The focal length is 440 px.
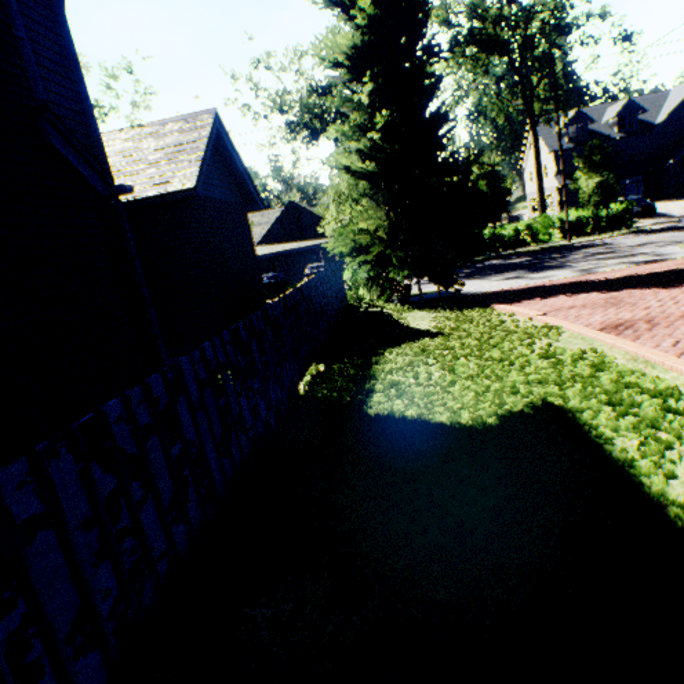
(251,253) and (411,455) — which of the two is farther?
(251,253)

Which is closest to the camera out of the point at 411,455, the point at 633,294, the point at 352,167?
the point at 411,455

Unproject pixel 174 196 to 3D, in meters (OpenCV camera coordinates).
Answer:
(-3.58, -3.13, 9.58)

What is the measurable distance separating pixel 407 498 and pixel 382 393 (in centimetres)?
261

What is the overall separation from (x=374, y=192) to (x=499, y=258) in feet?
53.7

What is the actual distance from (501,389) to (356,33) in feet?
42.5

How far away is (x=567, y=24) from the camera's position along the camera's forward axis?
2613cm

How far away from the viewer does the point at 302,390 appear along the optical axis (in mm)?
6251

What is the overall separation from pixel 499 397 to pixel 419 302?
1441cm

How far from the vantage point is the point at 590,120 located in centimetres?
4276

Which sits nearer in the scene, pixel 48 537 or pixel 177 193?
pixel 48 537

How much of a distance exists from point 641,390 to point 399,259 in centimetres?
1070

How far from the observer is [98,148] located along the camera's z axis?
7.51 meters

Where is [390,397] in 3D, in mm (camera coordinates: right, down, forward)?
(576, 648, 5152)

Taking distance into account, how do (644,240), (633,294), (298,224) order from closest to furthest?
(633,294), (644,240), (298,224)

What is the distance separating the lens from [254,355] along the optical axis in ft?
14.8

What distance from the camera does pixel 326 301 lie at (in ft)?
31.3

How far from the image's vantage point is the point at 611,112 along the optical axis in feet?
144

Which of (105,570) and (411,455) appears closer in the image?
(105,570)

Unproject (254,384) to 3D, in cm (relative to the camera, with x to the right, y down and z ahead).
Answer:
(-85, 41, 437)

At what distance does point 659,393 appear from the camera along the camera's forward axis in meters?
4.03

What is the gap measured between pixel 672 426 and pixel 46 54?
924cm

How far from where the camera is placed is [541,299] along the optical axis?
11100mm
